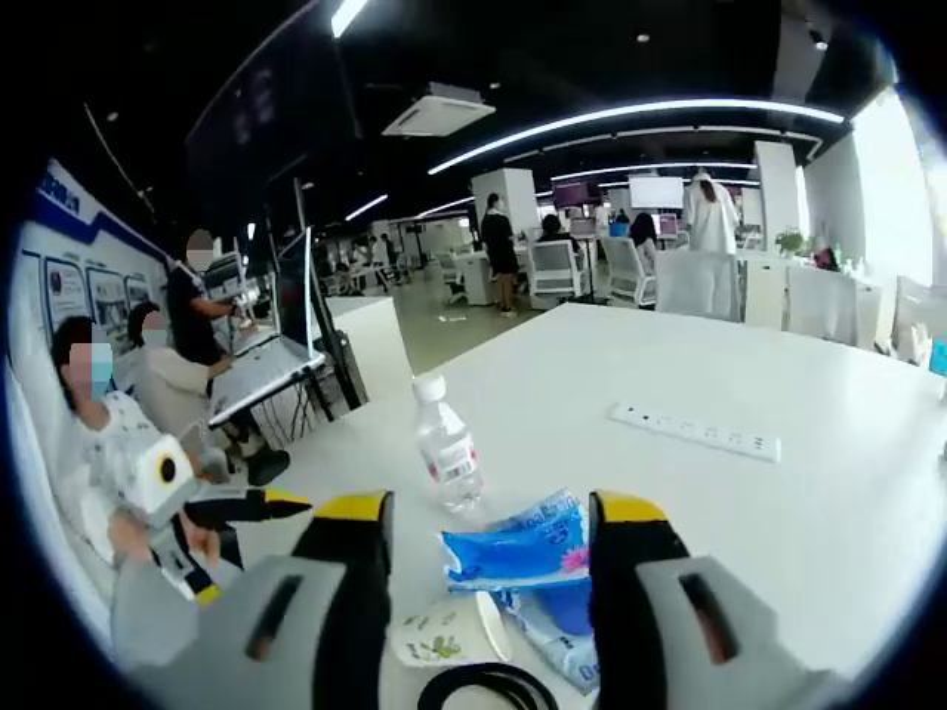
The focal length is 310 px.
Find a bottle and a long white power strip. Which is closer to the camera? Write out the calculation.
Bottle: at (446, 443), depth ≈ 30.2 cm
Long white power strip: at (702, 435), depth ≈ 37.5 cm
Comparison: 30.2 < 37.5
Closer: bottle
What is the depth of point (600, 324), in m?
0.887
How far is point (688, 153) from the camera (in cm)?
374.6
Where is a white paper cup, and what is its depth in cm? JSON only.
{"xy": [465, 621], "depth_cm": 16.4}
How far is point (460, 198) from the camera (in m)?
5.616
